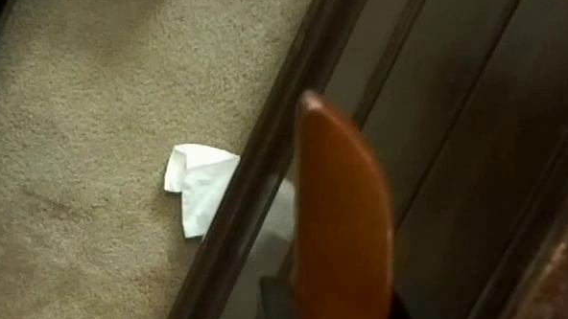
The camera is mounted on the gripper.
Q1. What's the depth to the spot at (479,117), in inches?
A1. That's 11.4 in.

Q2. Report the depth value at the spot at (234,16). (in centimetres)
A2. Estimated at 98.0 cm.

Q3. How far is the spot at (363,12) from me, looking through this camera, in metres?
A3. About 0.680 m.

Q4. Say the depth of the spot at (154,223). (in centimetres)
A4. It's about 100.7 cm away.

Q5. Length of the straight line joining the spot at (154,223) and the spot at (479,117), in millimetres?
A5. 772 mm or so.

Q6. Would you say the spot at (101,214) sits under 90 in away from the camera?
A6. yes

